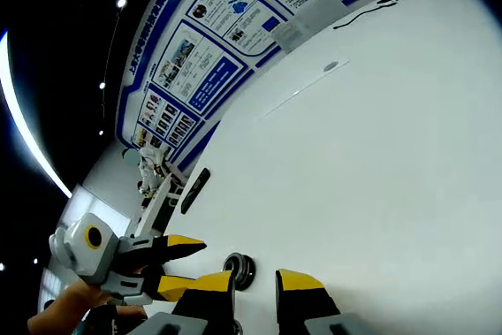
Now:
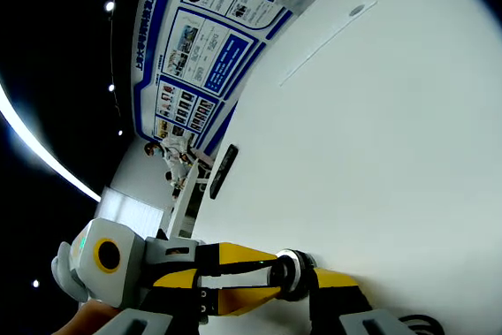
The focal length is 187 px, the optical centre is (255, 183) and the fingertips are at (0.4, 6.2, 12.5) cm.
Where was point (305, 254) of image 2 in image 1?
[250, 256]
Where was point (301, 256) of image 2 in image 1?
[247, 257]
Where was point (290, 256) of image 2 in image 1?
[239, 256]
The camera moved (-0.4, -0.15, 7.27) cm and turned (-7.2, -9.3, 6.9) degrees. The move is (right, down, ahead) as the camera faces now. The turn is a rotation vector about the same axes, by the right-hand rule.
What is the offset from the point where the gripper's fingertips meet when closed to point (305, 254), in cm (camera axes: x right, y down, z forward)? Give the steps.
Same point in image 1: (250, 256)
Lens distortion: small
With the camera's turn undone = (250, 256) rotated by (7.2, 9.3, -6.9) degrees = (287, 229)
Parallax in y = 229 − 254 = -25 px
Pixels from centre = 229 − 183 = 46 px
Depth = (focal length × move down − pixels from centre × move ahead) ÷ parallax = (187 × (-0.15) − 46 × 7.27) ÷ (-25) = (-28.05 − 334.42) ÷ (-25) = -362.47 ÷ (-25) = 14.5 cm
Right of the camera ≈ 4.2 cm
Down from the camera ≈ 5.9 cm
Offset = (right, down, depth) − fingertips = (4.2, 5.9, 14.5) − (0.4, 6.2, 12.5) = (3.8, -0.3, 2.0) cm
Between the fingers? no
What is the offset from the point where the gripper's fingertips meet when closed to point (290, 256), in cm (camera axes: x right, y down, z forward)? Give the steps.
Same point in image 1: (239, 256)
Lens distortion: small
With the camera's turn undone = (239, 256) rotated by (7.2, 9.3, -6.9) degrees = (277, 230)
Parallax in y = 230 − 256 = -26 px
Pixels from centre = 230 − 183 = 47 px
Depth = (focal length × move down − pixels from centre × move ahead) ÷ parallax = (187 × (-0.15) − 47 × 7.27) ÷ (-26) = (-28.05 − 341.69) ÷ (-26) = -369.74 ÷ (-26) = 14.2 cm
Right of the camera ≈ 2.8 cm
Down from the camera ≈ 5.9 cm
Offset = (right, down, depth) − fingertips = (2.8, 5.9, 14.2) − (0.4, 6.2, 12.5) = (2.4, -0.3, 1.7) cm
Between the fingers? no
